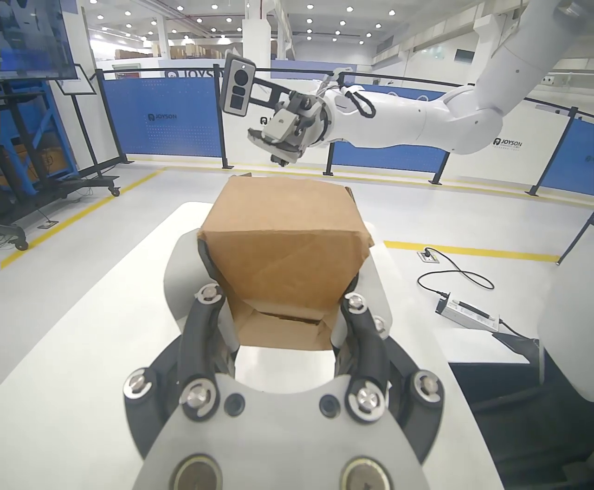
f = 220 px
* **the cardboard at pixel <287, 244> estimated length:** 94 mm.
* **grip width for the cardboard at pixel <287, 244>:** 64 mm.
